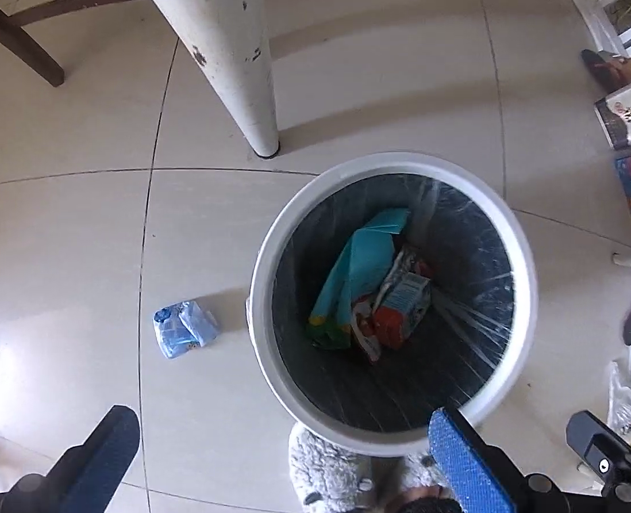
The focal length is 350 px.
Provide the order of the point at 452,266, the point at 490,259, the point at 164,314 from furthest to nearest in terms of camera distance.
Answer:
the point at 164,314 → the point at 452,266 → the point at 490,259

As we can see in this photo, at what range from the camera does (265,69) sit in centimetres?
27.2

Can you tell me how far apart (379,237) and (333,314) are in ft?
0.329

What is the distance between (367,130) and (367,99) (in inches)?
2.31

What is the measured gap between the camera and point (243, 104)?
0.312 metres

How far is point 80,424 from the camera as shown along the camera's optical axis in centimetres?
50.0

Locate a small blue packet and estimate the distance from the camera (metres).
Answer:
(185, 328), 0.490 metres

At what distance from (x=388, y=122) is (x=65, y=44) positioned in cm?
69.1

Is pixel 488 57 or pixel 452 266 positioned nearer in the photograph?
pixel 452 266

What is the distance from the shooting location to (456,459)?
0.290 ft

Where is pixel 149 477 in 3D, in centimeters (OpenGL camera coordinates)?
(-30.3, -40.3, -50.3)

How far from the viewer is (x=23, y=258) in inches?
19.82

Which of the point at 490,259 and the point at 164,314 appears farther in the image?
the point at 164,314

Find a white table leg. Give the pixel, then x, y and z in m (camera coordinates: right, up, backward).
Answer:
(222,25), at (-0.052, 0.146, -0.179)

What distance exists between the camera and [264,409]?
0.516 meters

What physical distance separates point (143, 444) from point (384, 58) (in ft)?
2.624

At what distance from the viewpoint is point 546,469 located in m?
0.537

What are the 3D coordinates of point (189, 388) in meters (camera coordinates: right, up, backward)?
(-0.201, -0.210, -0.512)

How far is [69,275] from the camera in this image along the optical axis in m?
0.508
